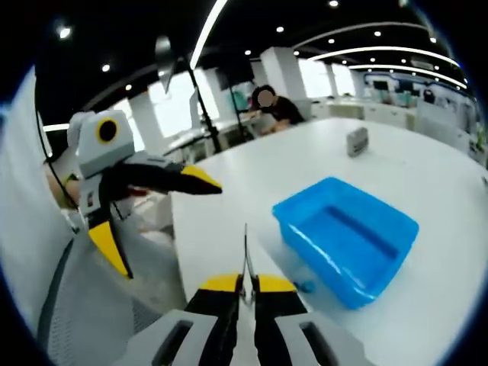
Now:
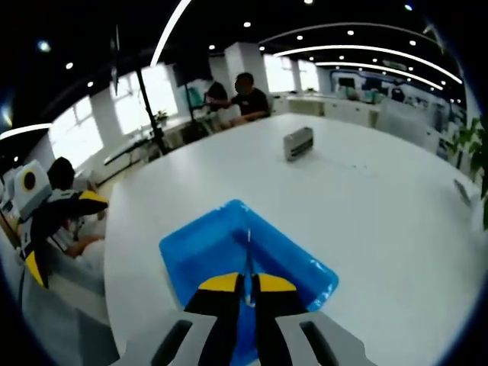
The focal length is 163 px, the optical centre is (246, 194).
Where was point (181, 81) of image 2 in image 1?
[226, 84]
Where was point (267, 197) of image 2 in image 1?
hidden
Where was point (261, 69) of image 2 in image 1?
[298, 74]
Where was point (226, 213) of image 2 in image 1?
[323, 188]
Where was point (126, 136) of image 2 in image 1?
[168, 138]
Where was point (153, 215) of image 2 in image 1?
[232, 198]
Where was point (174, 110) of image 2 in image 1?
[216, 114]
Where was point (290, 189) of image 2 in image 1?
[358, 177]
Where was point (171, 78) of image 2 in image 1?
[211, 83]
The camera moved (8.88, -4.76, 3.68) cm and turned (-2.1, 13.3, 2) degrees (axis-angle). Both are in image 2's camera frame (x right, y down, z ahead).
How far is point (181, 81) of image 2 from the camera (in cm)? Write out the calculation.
Same point in image 1: (226, 84)
Lens distortion: too large to triangulate
Estimated depth ≈ 139.2 cm
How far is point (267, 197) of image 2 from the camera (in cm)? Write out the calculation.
Same point in image 1: hidden, so can't triangulate
Estimated depth ≈ 30.1 cm
